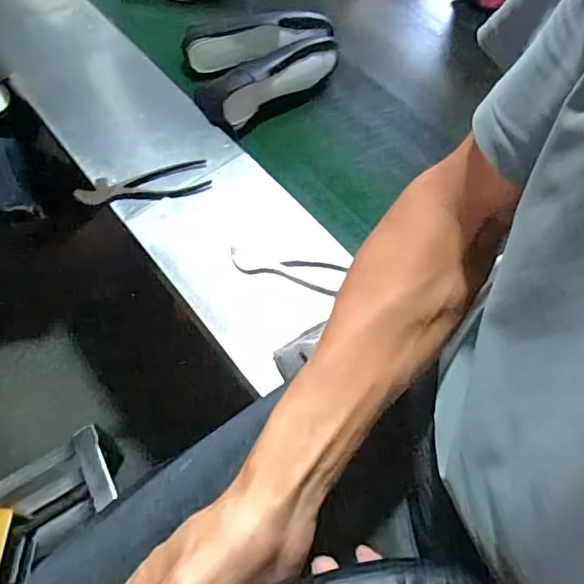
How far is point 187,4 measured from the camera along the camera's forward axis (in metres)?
1.078

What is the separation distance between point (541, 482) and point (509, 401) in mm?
43

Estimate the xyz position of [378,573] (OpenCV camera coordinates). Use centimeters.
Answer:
(5.1, 16.1, 34.3)

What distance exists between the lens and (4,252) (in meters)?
1.127

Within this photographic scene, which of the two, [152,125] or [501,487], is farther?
[152,125]

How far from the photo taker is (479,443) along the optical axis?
0.365 m

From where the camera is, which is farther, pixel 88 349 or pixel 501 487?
pixel 88 349

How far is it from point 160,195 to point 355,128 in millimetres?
371

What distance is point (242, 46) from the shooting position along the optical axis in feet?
2.952

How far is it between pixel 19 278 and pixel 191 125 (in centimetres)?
61.6

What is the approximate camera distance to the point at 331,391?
36.4cm

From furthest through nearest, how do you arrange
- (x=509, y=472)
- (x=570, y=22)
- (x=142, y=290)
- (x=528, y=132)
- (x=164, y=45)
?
1. (x=142, y=290)
2. (x=164, y=45)
3. (x=509, y=472)
4. (x=528, y=132)
5. (x=570, y=22)

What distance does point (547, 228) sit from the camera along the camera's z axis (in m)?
0.277

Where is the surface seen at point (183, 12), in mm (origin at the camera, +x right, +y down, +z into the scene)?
(-248, -637, 1093)

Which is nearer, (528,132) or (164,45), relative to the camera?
(528,132)

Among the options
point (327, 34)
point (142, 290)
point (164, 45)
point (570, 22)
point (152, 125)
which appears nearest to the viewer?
point (570, 22)

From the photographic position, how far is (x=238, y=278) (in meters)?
0.783

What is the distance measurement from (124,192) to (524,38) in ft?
1.966

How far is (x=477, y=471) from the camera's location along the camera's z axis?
1.209 ft

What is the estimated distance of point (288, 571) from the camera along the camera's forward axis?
356 millimetres

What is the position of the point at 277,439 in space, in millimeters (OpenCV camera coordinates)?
(-10, 90, 356)

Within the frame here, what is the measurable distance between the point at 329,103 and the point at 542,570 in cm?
77.7

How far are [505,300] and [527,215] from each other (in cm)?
5.5
